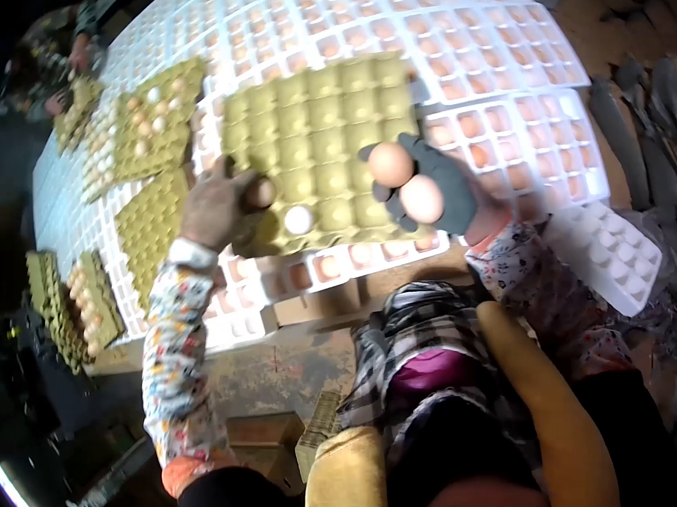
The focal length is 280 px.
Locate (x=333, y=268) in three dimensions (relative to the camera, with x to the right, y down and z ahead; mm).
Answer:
(-9, 27, 517)

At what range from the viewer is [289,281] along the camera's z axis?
21.03 inches

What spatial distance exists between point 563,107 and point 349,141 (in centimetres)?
44.0

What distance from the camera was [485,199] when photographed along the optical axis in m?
0.236

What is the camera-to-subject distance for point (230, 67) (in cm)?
49.5

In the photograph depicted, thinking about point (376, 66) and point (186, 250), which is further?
point (376, 66)

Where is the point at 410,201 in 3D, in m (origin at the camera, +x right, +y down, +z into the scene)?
(0.068, -0.050, 0.260)

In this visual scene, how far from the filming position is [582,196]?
1.308 ft

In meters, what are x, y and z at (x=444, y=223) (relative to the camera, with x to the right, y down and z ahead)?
(0.106, -0.031, 0.267)

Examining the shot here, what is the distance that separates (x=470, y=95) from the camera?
411 millimetres

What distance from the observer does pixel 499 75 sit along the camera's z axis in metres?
0.396

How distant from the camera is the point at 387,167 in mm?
235

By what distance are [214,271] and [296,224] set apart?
283mm

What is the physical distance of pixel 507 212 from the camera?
0.786 ft

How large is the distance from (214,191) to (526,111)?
1.776 ft

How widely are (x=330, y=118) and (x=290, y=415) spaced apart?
159.4cm

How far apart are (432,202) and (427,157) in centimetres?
4.4

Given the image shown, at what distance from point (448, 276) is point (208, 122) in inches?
27.07

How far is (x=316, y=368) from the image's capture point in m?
1.441
